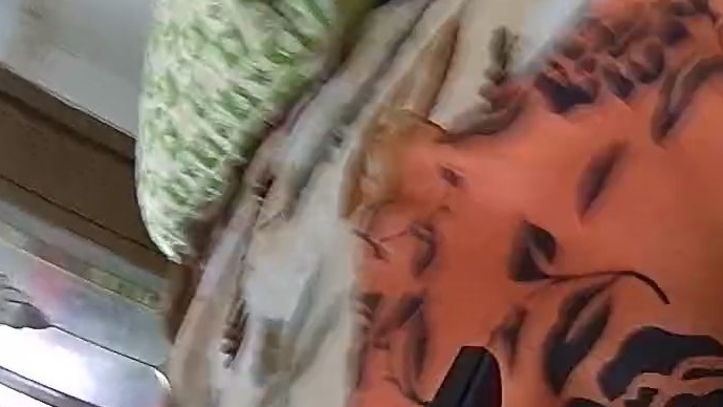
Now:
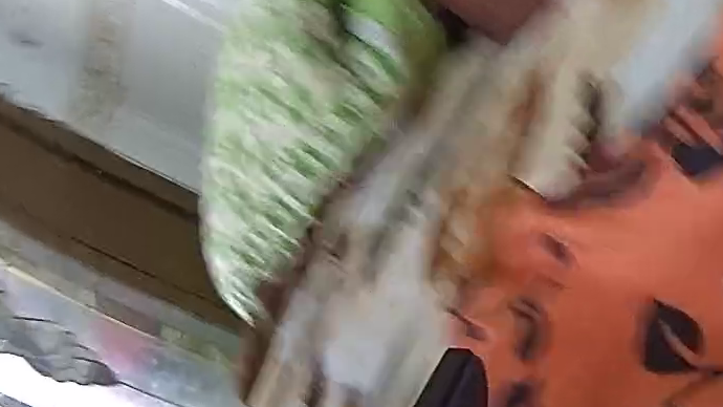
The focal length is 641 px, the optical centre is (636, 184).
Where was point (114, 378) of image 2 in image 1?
[43, 319]
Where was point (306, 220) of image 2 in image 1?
[234, 160]
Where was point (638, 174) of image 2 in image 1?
[518, 111]
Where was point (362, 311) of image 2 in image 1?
[283, 245]
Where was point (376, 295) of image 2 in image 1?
[297, 229]
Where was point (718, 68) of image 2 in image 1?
[597, 22]
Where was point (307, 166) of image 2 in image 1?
[238, 107]
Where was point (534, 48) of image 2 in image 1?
[456, 2]
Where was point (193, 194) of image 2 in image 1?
[125, 135]
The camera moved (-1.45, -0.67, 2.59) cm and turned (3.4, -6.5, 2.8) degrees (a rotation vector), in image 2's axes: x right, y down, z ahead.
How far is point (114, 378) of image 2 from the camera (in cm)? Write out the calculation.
Same point in image 1: (43, 319)
Lens distortion: too large to triangulate
Depth ~ 79.2 cm
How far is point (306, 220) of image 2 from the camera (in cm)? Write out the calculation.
Same point in image 1: (234, 160)
Lens distortion: too large to triangulate
Depth ~ 53.4 cm
